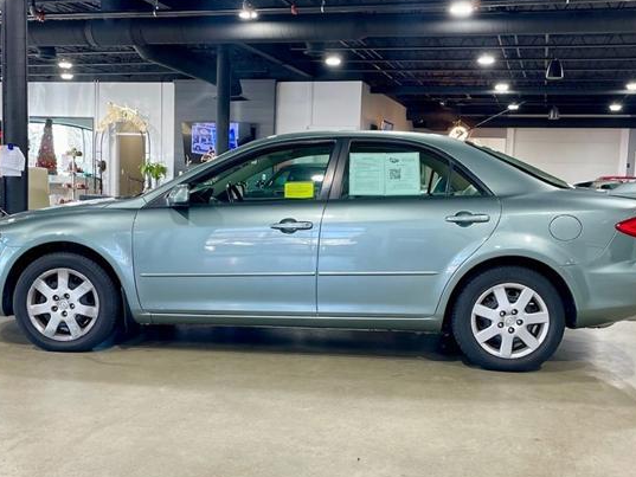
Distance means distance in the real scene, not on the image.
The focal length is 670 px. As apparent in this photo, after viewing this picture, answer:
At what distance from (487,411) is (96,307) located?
7.12 ft

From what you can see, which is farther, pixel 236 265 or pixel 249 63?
pixel 249 63

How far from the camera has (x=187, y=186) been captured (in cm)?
365

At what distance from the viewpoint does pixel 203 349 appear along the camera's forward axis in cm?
394

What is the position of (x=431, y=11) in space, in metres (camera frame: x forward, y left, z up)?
(9.85, -1.65, 3.30)

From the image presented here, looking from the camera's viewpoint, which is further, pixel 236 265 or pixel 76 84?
pixel 76 84

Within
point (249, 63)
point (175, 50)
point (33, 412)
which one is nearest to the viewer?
point (33, 412)

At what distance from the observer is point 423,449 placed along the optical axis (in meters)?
2.52

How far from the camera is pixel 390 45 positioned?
12.8 metres

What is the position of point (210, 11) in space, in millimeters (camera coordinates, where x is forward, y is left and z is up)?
(9378, 1495, 3153)

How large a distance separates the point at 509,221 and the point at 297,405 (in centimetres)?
143

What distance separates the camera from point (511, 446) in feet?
8.41

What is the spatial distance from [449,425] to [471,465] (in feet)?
1.29

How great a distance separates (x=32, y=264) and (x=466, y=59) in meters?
12.2

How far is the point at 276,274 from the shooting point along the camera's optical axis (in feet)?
11.7

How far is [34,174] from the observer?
8.62m

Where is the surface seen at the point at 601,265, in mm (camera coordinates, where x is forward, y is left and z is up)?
(3408, -1424, -137)

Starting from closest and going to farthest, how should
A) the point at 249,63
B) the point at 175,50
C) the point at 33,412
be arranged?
the point at 33,412 → the point at 175,50 → the point at 249,63

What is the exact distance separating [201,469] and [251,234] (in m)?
1.53

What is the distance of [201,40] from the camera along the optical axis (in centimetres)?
1008

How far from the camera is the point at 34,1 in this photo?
33.2 feet

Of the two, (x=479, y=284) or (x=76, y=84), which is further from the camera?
(x=76, y=84)

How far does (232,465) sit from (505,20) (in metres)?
8.52
